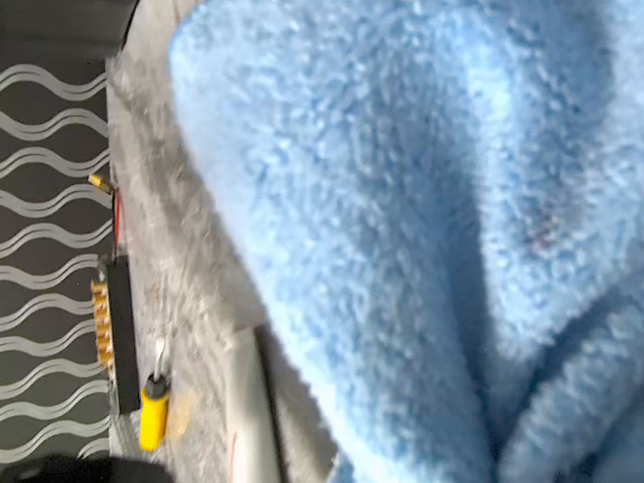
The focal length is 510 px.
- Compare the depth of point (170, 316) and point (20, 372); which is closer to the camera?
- point (170, 316)
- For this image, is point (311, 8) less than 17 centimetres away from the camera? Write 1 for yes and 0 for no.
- 1
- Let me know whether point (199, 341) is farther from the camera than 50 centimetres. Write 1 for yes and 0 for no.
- 0
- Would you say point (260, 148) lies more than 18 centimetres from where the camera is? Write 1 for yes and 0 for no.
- 0
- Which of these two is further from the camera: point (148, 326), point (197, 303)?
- point (148, 326)
